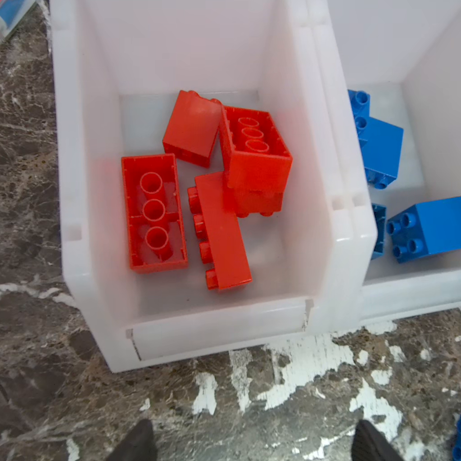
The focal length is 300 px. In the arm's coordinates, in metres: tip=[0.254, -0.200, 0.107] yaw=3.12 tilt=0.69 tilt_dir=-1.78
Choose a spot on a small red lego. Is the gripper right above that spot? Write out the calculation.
Small red lego: pixel (216, 224)
Spot straight below the gripper: (223, 386)
Offset right in the image ≈ -0.009 m
Offset up in the image ≈ 0.088 m
Image right, in the arm's axes = (cos(yaw), sin(yaw)) = (cos(3.12), sin(3.12)) = (-1.000, 0.022)
Image up, in the arm's axes = (-sin(yaw), cos(yaw)) = (-0.022, -1.000)
Move = offset right × image right + offset up × image up = -0.009 × (-1.000, 0.022) + 0.088 × (-0.022, -1.000) = (0.007, -0.088) m
Goal = tip + move = (0.254, -0.200) + (0.007, -0.088) = (0.261, -0.288) m
Length of the move = √(0.007² + (-0.088)²) = 0.088 m
Lined up (within 0.02 m)? 0.088 ≥ 0.02, so no
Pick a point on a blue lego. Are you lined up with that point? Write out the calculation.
Blue lego: pixel (435, 228)
Spot straight below the gripper: (223, 386)
Offset right in the image ≈ 0.129 m
Offset up in the image ≈ 0.091 m
Image right, in the arm's axes = (cos(yaw), sin(yaw)) = (cos(3.12), sin(3.12)) = (-1.000, 0.022)
Image up, in the arm's axes = (-sin(yaw), cos(yaw)) = (-0.022, -1.000)
Move = offset right × image right + offset up × image up = 0.129 × (-1.000, 0.022) + 0.091 × (-0.022, -1.000) = (-0.131, -0.088) m
Goal = tip + move = (0.254, -0.200) + (-0.131, -0.088) = (0.123, -0.288) m
Length of the move = √((-0.131)² + (-0.088)²) = 0.158 m
Lined up (within 0.02 m)? 0.158 ≥ 0.02, so no
